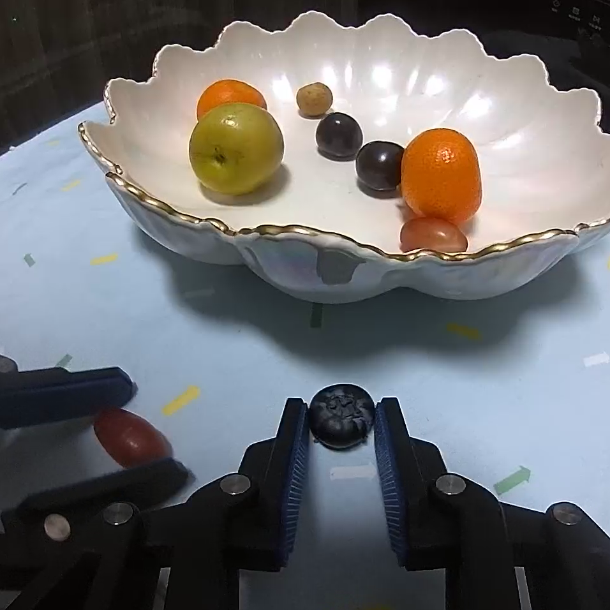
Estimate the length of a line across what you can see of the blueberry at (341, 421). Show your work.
Real size ≈ 2.1 cm
Edge pixels: (341, 384), (341, 450)
Size in pixels = 450 - 384 = 66 px
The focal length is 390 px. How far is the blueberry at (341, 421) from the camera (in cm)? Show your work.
Depth = focal length * real size / size in pixels = 390 * 2.1 / 66 = 12.4 cm
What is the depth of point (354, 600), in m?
0.089
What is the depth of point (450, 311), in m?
0.159
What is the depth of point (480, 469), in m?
0.116
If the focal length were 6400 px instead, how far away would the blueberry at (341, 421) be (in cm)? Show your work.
Depth = focal length * real size / size in pixels = 6400 * 2.1 / 66 = 203.6 cm
